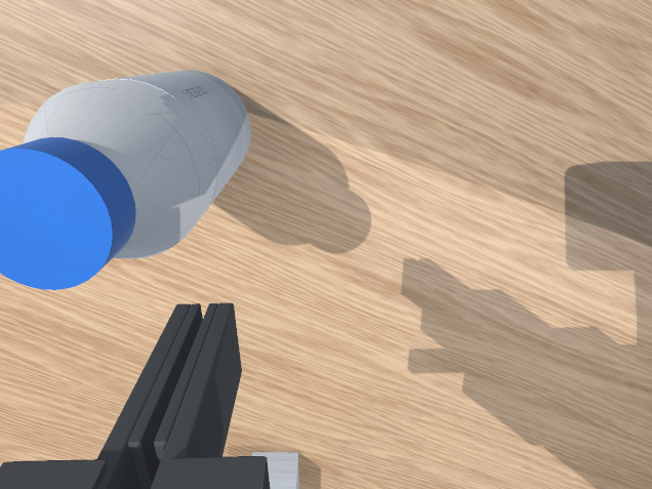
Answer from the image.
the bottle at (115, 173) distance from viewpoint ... 10 centimetres.
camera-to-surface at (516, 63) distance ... 20 centimetres.
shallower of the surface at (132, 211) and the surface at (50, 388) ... The surface at (132, 211).
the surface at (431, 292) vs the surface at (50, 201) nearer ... The surface at (50, 201).
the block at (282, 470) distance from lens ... 27 centimetres.
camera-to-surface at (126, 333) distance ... 25 centimetres.
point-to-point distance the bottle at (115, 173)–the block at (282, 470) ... 22 centimetres.
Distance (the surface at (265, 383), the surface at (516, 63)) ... 20 centimetres.
